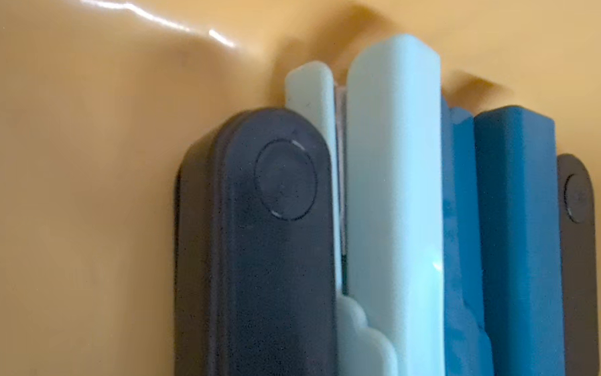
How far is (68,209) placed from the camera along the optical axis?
0.089 m

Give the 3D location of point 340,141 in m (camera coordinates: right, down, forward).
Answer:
(0.009, -0.009, 0.109)

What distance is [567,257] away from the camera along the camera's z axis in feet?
0.496

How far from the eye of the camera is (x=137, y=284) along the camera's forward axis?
0.098m

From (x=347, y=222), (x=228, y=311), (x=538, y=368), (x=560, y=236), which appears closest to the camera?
(x=228, y=311)

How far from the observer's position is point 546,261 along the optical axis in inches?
5.41

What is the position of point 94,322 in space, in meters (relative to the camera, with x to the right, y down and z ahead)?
(-0.045, 0.027, 0.091)

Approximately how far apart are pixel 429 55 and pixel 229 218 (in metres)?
0.059

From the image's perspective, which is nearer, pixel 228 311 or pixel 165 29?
pixel 228 311

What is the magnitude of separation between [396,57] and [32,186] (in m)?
0.081

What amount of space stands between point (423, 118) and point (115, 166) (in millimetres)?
69

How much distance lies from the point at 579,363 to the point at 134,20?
159 mm

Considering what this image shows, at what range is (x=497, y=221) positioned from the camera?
136mm

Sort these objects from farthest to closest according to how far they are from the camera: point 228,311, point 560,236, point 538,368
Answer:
point 560,236, point 538,368, point 228,311

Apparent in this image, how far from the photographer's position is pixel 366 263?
0.099m

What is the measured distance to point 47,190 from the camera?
87 mm

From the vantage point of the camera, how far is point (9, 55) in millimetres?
86

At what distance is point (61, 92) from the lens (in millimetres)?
91

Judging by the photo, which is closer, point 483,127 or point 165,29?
point 165,29

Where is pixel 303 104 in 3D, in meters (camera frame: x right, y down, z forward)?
(0.000, -0.018, 0.111)

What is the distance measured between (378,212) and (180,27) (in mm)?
64

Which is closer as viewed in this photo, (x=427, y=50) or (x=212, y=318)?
(x=212, y=318)
